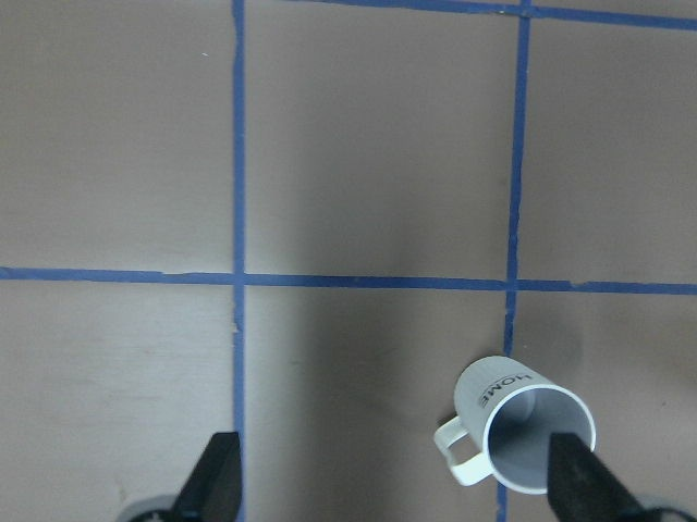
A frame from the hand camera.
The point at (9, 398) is 0.0 inches above the table.
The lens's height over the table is 18.1 inches.
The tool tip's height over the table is 12.0 inches.
